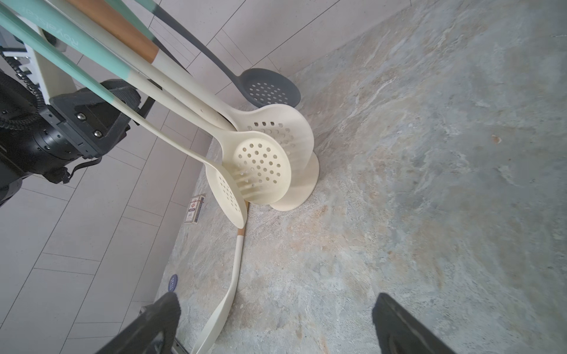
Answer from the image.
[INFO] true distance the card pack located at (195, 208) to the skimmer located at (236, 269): 30 centimeters
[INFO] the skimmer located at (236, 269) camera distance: 43 centimeters
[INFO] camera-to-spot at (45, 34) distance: 19 centimeters
